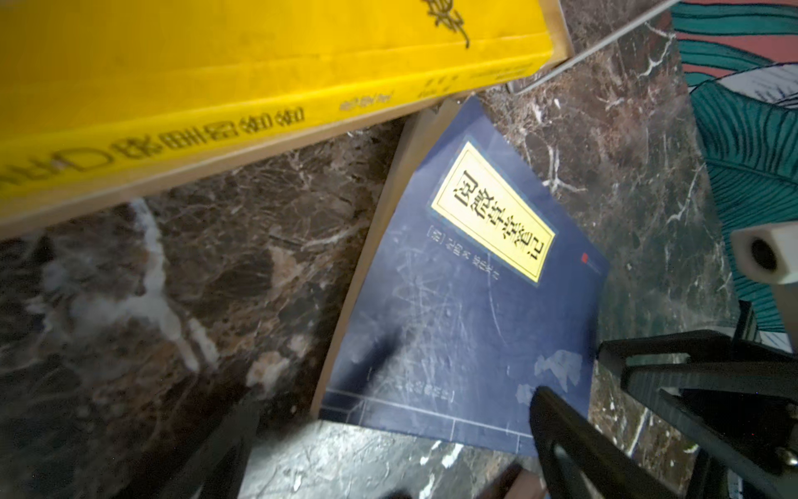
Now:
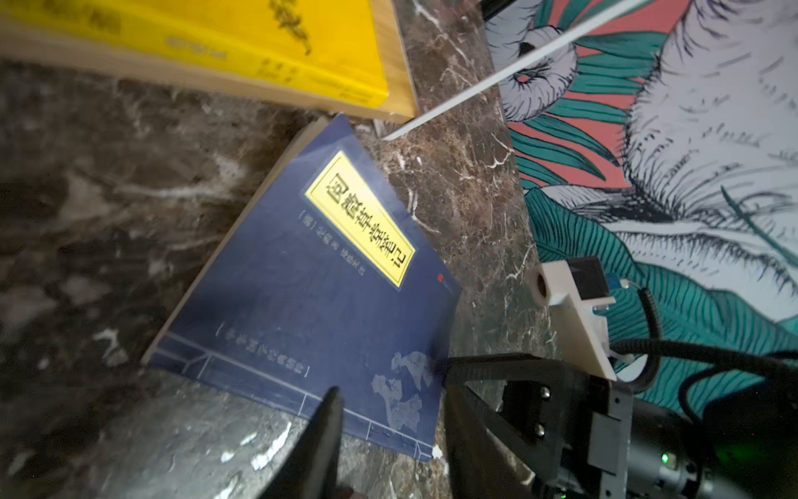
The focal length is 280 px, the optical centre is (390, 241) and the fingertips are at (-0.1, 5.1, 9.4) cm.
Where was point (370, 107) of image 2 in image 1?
[525, 75]
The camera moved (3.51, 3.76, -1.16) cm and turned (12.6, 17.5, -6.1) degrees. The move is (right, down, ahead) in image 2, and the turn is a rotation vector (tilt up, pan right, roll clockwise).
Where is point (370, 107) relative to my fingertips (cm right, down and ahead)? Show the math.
Same point in image 1: (525, 75)
Lens distortion: small
Without the rotation = (525, 75) rotated by (-12.6, -17.5, 6.1) degrees = (434, 169)
Parallax in x = 434 - 370 = 64 px
Pixels from centre = 434 - 390 = 44 px
Depth = (focal length * move right - pixels from centre * move ahead) / parallax = (280 * 3.51 - 44 * (-1.16)) / 64 = (982.8 - (-51.04)) / 64 = 1033.84 / 64 = 16.2 cm
Right of the camera ≈ -1.2 cm
Down from the camera ≈ -7.2 cm
Offset = (right, down, depth) - fingertips = (-1.2, -7.2, 16.2) - (-0.1, 5.1, 9.4) = (-1.1, -12.3, 6.8) cm
If I closed now, would that point be between the fingertips? no
